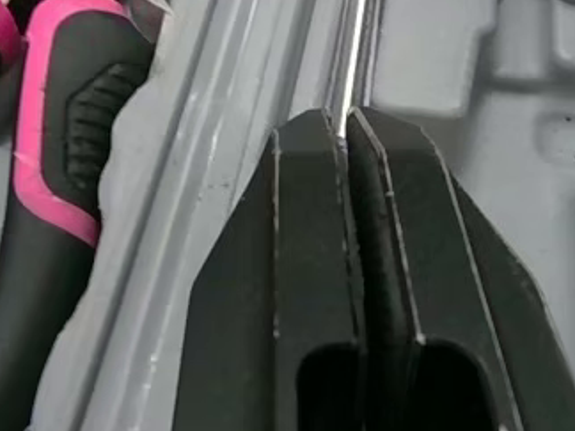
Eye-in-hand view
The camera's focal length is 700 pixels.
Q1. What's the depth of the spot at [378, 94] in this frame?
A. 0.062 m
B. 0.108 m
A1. B

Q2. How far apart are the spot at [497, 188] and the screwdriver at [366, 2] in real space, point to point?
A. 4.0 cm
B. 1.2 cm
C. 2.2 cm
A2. A

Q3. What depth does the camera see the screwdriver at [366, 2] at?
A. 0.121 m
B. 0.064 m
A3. A

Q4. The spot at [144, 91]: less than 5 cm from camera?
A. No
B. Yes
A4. A

